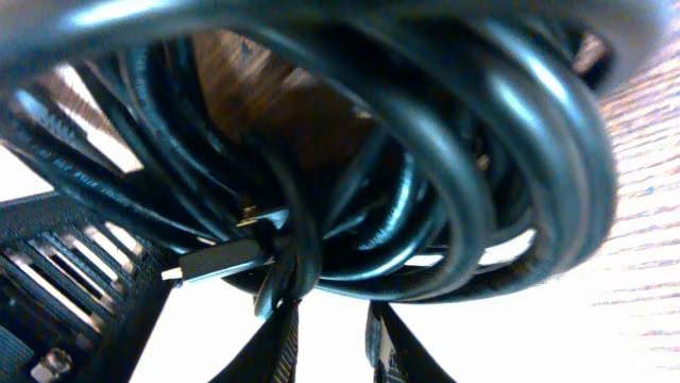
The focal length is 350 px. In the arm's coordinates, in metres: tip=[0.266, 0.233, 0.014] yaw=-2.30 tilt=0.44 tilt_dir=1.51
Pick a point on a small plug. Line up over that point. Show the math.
Small plug: pixel (214, 262)
Where the gripper would land: (364, 248)
Error right in the picture ≈ -0.036 m
Error up in the picture ≈ 0.009 m (measured in the arm's xy plane; from this camera angle, the point appears below the landing spot)
Picture right, in the arm's axes = (cos(yaw), sin(yaw)) = (cos(-2.30), sin(-2.30)) = (-0.666, -0.746)
Picture up, in the arm's axes = (-sin(yaw), cos(yaw)) = (0.746, -0.666)
Move = error right * picture right + error up * picture up = -0.036 * (-0.666, -0.746) + 0.009 * (0.746, -0.666) = (0.031, 0.021) m
Target = tip + move = (0.266, 0.233) + (0.031, 0.021) = (0.297, 0.254) m
Distance to move = sqrt(0.031^2 + 0.021^2) = 0.037 m
Lined up before the move (within 0.02 m)? 0.037 >= 0.02, so no
